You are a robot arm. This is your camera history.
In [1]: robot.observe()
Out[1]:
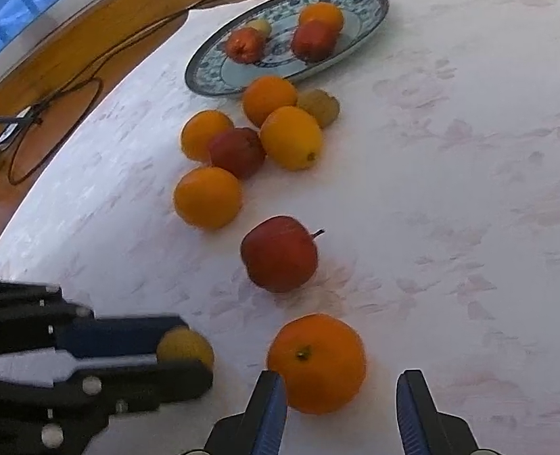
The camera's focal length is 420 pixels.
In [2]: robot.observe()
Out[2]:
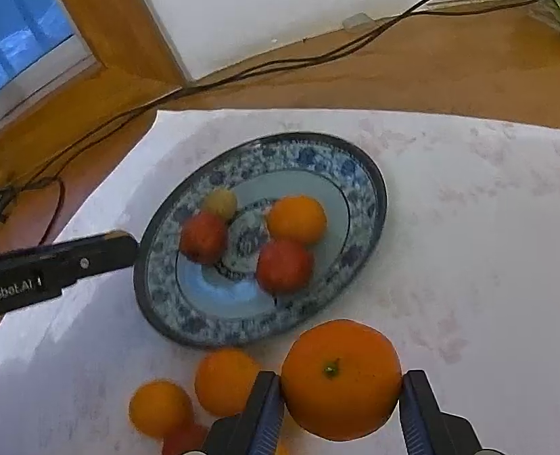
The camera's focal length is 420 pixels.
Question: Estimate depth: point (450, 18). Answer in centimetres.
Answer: 43.4 centimeters

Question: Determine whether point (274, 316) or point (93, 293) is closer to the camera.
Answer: Point (274, 316)

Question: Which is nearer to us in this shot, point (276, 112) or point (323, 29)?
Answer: Point (276, 112)

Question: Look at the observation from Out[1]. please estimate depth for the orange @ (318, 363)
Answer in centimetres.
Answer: 13.1 centimeters

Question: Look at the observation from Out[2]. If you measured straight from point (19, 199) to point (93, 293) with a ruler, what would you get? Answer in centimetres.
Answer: 37.2 centimeters

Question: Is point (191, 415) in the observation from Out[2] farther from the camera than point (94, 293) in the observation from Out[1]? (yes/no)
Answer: No

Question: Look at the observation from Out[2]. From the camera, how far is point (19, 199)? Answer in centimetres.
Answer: 56.0 centimeters

